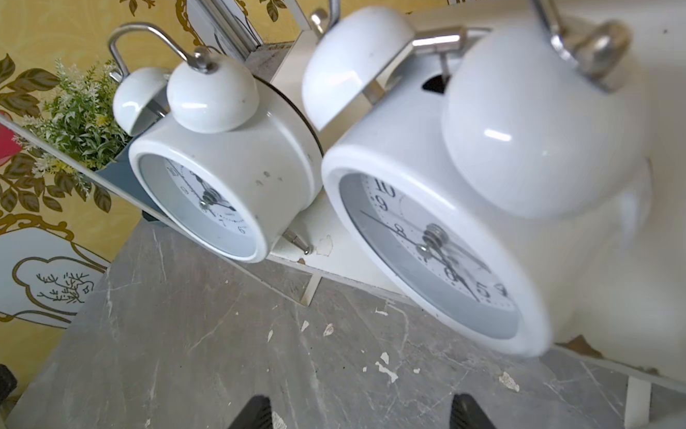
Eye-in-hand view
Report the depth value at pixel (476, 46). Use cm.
Somewhere near 7.9 centimeters.

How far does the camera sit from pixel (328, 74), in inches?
It's roughly 3.6 inches from the lens.

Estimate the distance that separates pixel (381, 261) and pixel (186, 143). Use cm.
Approximately 9.2 centimeters.

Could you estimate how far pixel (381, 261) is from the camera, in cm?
The camera is 13.3 centimeters from pixel (381, 261).

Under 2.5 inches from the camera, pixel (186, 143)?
nope

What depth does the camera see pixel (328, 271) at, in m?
Maybe 0.181 meters.

